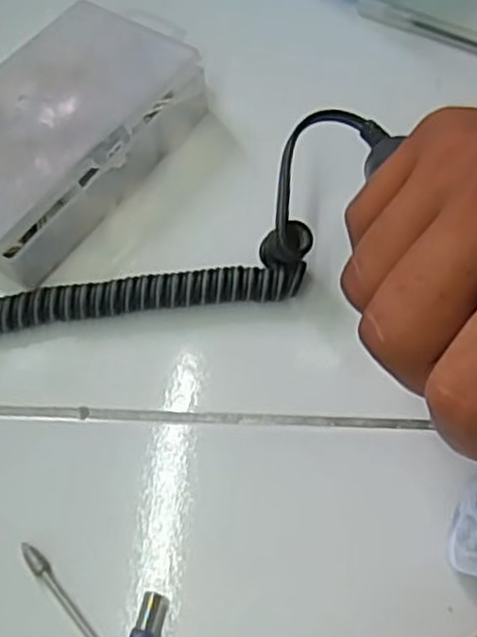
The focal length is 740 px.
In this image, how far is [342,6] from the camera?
355 millimetres

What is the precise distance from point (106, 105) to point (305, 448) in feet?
0.505

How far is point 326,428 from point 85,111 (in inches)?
6.06

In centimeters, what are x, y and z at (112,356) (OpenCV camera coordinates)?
(-4.6, 1.3, 28.6)

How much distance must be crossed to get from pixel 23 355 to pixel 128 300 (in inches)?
1.69

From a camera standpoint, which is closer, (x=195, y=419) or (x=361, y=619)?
(x=361, y=619)

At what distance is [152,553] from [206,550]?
1.7 cm

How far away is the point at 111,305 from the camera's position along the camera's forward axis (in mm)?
286

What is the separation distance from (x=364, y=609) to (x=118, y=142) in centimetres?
18.6

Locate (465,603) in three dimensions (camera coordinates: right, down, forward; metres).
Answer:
(0.071, 0.087, 0.240)

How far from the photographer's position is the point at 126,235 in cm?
30.8

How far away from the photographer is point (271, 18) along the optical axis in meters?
0.356

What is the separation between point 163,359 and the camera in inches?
11.17

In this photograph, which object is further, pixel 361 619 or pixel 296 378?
pixel 296 378

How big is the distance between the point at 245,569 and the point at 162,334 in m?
0.087

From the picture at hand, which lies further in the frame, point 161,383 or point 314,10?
point 314,10

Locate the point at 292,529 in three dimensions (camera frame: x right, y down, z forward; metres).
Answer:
(0.019, 0.068, 0.255)

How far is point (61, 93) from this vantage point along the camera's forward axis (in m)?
0.295

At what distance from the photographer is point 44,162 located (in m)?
0.284

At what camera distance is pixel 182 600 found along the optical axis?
250mm

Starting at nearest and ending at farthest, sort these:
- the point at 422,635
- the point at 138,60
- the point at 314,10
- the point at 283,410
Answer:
the point at 422,635 < the point at 283,410 < the point at 138,60 < the point at 314,10

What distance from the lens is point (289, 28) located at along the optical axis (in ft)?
1.162

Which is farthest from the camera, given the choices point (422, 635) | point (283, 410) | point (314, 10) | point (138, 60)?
point (314, 10)
